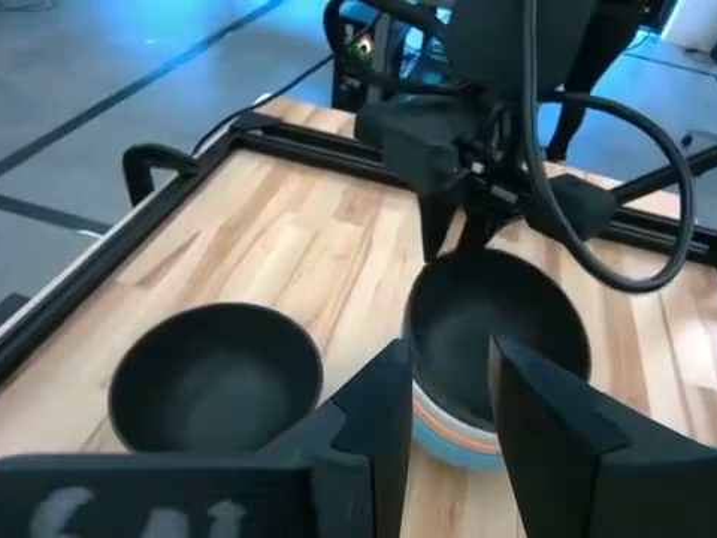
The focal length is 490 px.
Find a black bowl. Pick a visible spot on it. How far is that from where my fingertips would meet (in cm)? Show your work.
Where the fingertips would meet: pixel (448, 358), depth: about 11.0 cm
Black bowl: pixel (217, 378), depth: about 41.6 cm
Forward = object depth - fingertip depth = 41.6 - 11.0 = 30.6 cm
Right of the fingertips: about -17.1 cm
Down from the fingertips: about 7.1 cm
Distance = sqrt(forward^2 + right^2 + down^2) = sqrt(30.6^2 + (-17.1)^2 + 7.1^2) = 35.8 cm
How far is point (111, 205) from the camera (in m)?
1.909
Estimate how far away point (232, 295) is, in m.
0.518
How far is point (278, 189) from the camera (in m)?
0.668
